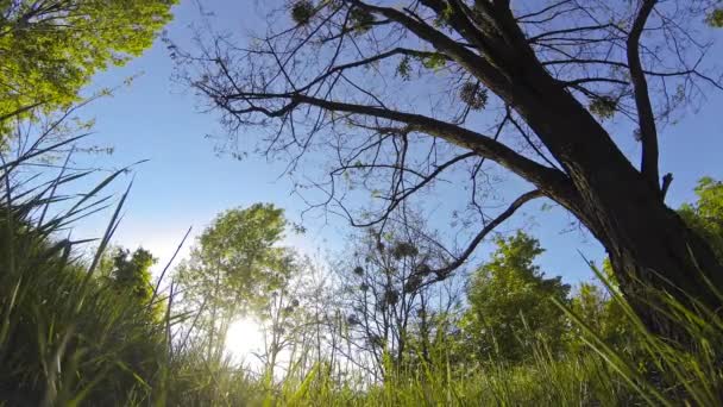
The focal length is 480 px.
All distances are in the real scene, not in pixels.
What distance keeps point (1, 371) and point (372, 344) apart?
1.65m

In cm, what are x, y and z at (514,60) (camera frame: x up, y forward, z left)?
(128, 424, -136)

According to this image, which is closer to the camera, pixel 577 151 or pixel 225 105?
pixel 577 151

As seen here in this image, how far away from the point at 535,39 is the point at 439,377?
525cm

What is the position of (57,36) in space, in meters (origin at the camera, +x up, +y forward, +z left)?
(4.12, 11.72, 7.49)

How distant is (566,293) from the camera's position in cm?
2184

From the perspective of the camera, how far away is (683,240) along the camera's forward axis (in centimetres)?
307

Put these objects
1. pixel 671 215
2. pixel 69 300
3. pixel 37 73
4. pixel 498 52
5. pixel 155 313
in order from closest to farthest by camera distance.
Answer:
1. pixel 69 300
2. pixel 155 313
3. pixel 671 215
4. pixel 498 52
5. pixel 37 73

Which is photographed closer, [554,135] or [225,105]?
[554,135]

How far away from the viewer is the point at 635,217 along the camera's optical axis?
3213 mm

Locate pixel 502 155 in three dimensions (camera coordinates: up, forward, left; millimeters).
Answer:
(424, 4188, -1241)

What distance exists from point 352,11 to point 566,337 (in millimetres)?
4140

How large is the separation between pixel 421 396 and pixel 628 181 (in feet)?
8.46

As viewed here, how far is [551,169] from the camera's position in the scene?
13.3 ft

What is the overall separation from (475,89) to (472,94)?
0.21ft

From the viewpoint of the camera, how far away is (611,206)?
3301 mm

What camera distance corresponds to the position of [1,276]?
936 mm

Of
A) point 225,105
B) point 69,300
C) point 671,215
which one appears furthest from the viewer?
point 225,105

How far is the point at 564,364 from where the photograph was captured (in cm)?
225

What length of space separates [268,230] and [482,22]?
17.8m

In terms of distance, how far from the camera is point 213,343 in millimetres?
1678

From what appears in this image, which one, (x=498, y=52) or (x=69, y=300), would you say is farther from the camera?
(x=498, y=52)

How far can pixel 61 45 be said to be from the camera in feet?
38.8
